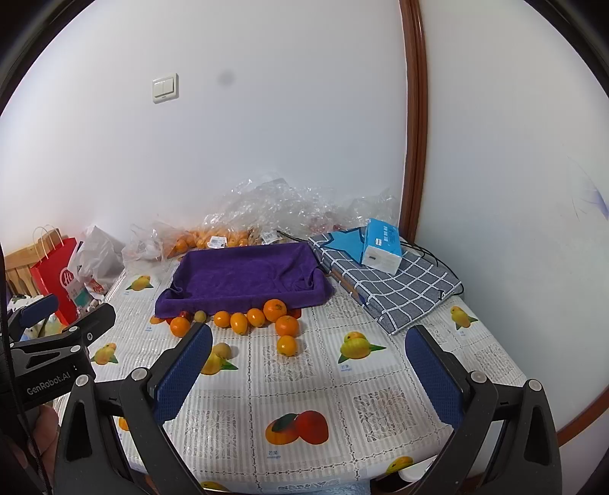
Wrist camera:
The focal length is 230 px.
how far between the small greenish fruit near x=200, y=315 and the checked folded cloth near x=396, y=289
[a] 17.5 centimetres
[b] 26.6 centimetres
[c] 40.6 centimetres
c
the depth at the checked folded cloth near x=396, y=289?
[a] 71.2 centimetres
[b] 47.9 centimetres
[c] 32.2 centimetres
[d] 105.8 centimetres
b
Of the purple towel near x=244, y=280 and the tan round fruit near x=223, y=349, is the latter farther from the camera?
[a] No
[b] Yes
a
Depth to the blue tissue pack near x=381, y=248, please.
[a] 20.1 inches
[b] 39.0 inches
a
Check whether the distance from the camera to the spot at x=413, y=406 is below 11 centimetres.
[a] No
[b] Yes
a
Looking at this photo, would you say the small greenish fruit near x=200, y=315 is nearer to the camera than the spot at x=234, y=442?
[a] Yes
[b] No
b
